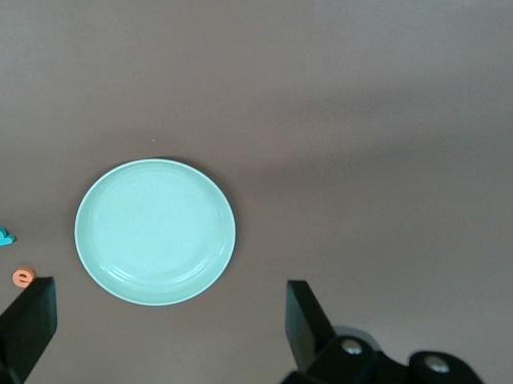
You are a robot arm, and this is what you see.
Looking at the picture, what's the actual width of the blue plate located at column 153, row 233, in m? Approximately 0.198 m.
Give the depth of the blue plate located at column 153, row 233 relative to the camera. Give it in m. That's 0.510 m.
